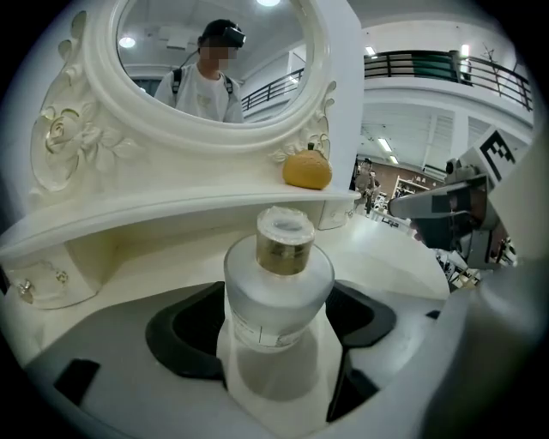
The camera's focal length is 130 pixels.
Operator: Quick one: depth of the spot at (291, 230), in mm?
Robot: I'd say 75 millimeters.
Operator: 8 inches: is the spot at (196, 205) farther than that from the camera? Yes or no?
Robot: No
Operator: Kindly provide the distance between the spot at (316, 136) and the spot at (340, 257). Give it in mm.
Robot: The distance is about 300 millimeters.
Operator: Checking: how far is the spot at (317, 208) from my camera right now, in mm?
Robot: Looks like 271 millimeters.
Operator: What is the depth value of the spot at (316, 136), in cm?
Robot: 29.9 centimeters, roughly.
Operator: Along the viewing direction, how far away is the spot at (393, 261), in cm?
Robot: Roughly 20.6 centimeters.
